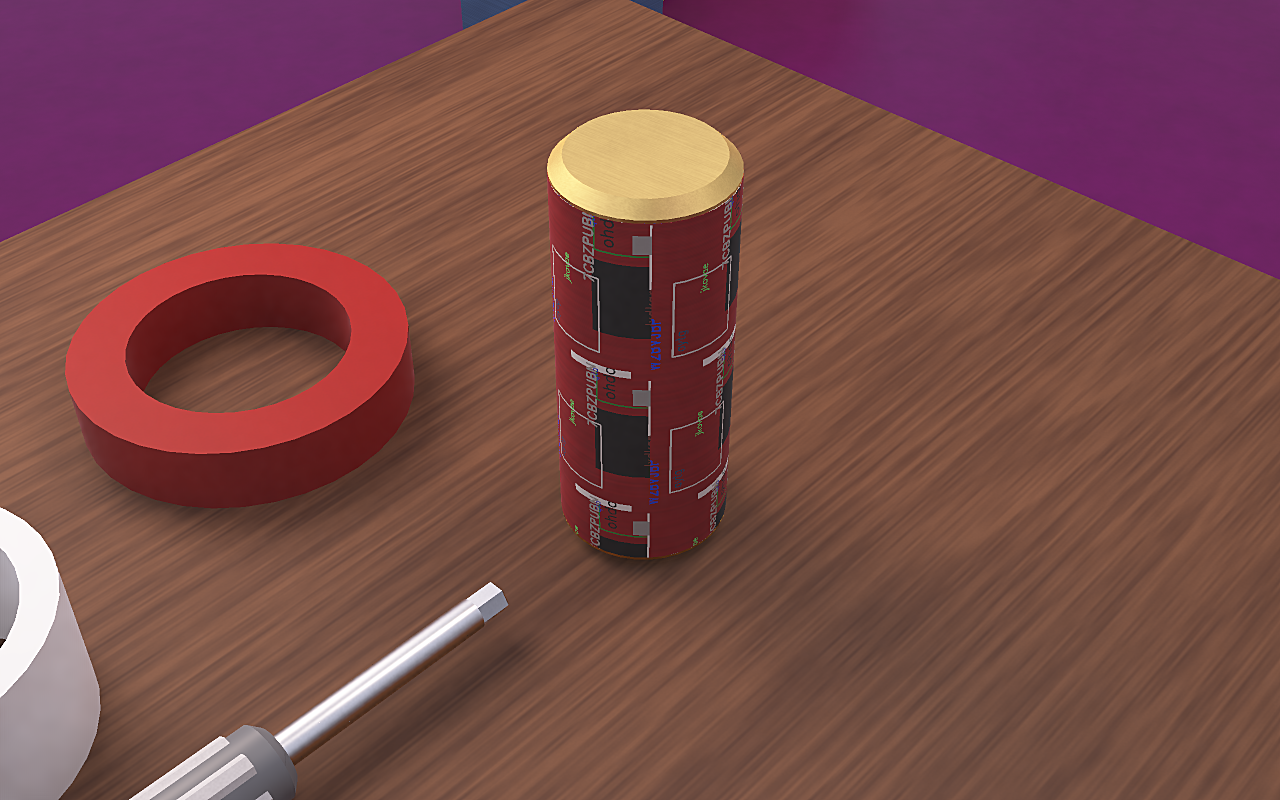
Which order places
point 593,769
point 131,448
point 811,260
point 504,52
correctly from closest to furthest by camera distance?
point 593,769, point 131,448, point 811,260, point 504,52

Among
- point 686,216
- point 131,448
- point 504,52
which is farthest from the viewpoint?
point 504,52

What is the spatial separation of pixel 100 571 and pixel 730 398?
203mm

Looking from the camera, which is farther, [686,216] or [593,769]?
[593,769]

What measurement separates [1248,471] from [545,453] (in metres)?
0.235

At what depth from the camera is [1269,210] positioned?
2.094 meters

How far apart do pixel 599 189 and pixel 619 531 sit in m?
0.119

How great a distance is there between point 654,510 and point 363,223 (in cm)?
22.4

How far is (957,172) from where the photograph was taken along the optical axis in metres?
0.652

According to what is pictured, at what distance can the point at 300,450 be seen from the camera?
492mm

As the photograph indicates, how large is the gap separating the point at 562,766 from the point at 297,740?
7.2 centimetres

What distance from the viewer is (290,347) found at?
0.561m

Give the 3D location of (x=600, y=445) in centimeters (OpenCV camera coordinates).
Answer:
(-1.2, 1.3, 44.9)

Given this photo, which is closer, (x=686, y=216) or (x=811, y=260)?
(x=686, y=216)

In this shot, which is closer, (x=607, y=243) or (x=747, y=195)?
(x=607, y=243)

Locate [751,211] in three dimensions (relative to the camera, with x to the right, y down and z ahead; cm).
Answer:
(4.6, -7.7, 62.9)

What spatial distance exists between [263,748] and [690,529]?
145 millimetres

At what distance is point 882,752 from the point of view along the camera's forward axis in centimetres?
42.6

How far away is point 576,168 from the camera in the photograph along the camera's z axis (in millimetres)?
405

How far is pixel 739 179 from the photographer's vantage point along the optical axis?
40.8 centimetres

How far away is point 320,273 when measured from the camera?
21.87 inches

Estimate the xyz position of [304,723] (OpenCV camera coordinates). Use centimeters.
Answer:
(-9.0, 8.7, 41.2)

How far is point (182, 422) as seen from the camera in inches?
19.44
